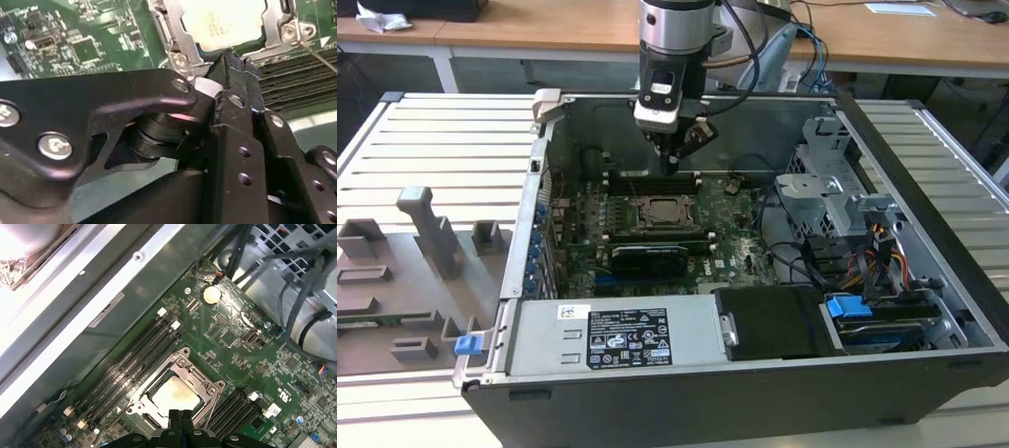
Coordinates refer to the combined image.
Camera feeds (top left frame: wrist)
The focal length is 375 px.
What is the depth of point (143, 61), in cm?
24.4
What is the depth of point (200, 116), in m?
0.117
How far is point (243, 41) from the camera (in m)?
0.227
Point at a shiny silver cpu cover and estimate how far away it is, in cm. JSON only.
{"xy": [165, 21], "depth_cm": 22.3}
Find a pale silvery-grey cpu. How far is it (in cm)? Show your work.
Location: (224, 14)
Endpoints: (182, 22), (263, 1)
Size in pixels = sqrt((263 - 182)^2 + (22 - 1)^2) = 84 px
Real size: about 4.9 cm
Distance = focal length * real size / size in pixels = 375 * 4.9 / 84 = 21.9 cm
